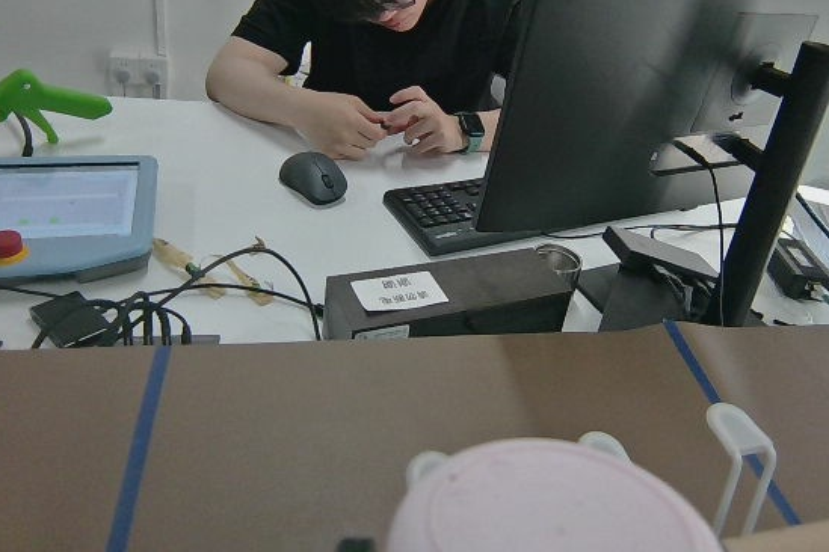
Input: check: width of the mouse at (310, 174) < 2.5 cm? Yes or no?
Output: No
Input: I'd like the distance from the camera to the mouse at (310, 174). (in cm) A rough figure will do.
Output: It's roughly 90 cm from the lens.
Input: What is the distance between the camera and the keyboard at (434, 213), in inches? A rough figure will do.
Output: That's 35 in.
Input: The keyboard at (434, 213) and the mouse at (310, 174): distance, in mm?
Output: The distance is about 168 mm.
